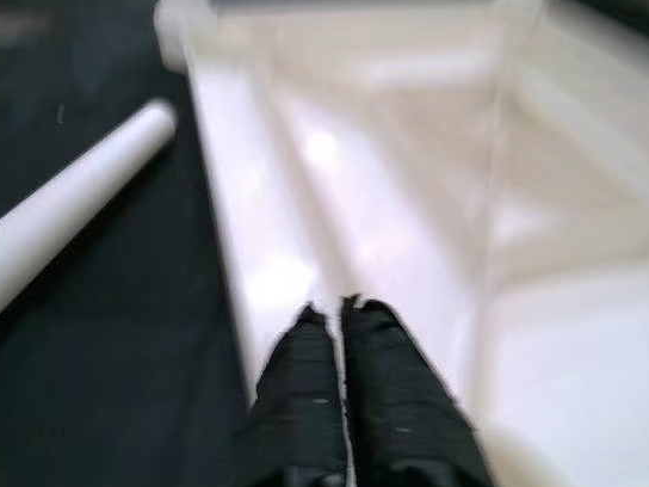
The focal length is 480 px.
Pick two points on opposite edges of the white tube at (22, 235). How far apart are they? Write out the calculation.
Physical size ≈ 3.1 cm
Opposite edges: (4, 217), (50, 262)
Size in pixels = √((50 − 4)² + (262 − 217)²) = 64 px
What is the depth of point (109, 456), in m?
0.18
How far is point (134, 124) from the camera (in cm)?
29.6
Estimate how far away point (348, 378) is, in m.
0.08
